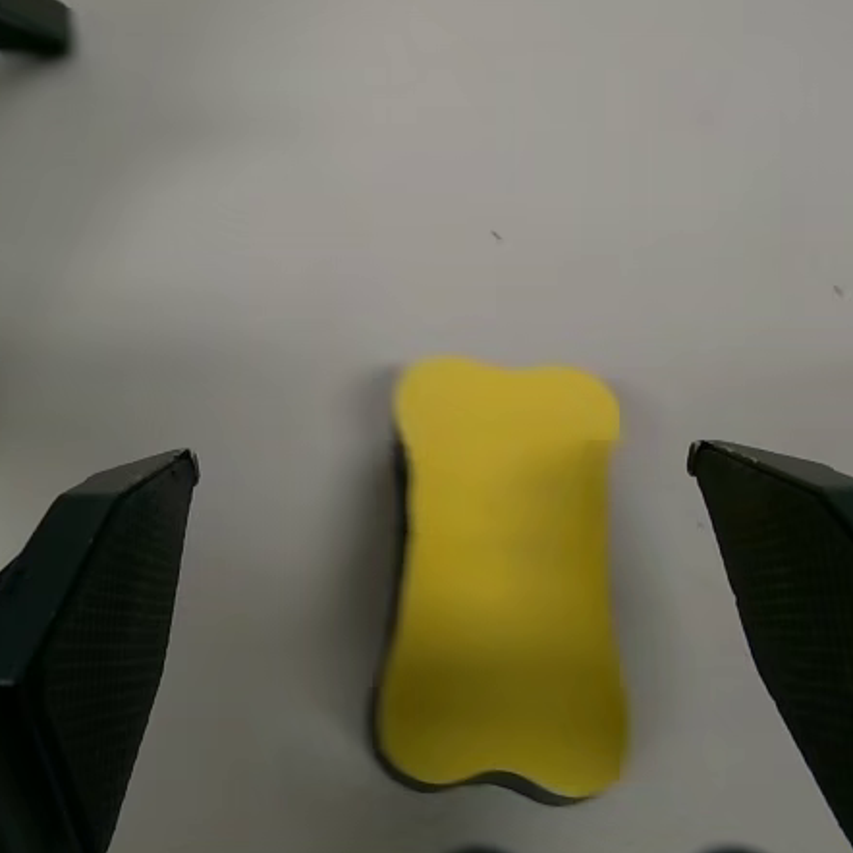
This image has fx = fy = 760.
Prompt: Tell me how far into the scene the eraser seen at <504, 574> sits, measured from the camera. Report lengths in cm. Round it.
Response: 12 centimeters.

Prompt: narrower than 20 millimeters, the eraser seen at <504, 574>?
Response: No.

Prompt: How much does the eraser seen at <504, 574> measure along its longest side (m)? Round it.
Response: 0.07 meters.

